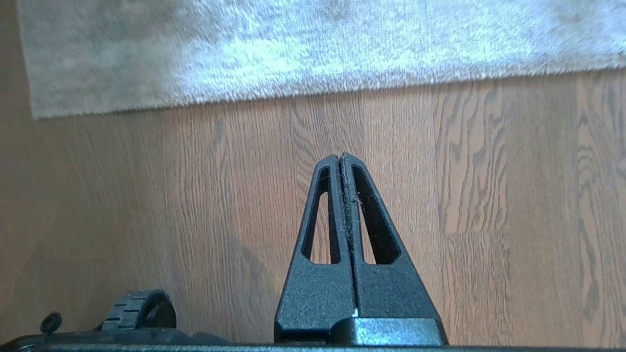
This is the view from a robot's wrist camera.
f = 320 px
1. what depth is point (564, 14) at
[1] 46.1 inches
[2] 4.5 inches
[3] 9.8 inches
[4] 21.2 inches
4
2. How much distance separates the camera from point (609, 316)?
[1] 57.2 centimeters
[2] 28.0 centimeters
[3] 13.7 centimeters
1
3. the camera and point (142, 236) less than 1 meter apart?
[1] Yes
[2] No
1
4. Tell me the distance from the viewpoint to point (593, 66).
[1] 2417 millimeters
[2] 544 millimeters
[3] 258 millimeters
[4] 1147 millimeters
2
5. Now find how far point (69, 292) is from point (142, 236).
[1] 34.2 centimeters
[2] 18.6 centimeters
2
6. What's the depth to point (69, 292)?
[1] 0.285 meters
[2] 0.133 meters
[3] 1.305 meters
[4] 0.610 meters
4
